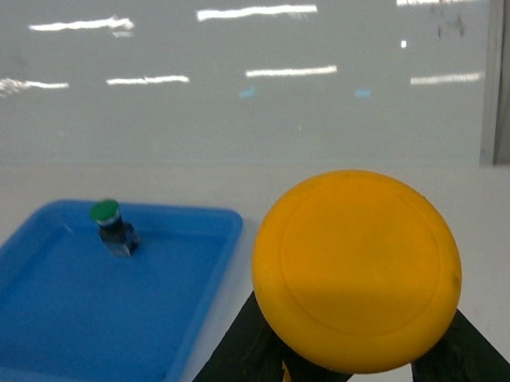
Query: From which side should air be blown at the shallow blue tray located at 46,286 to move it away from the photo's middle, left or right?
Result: right
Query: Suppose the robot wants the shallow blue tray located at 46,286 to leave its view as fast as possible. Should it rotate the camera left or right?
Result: right
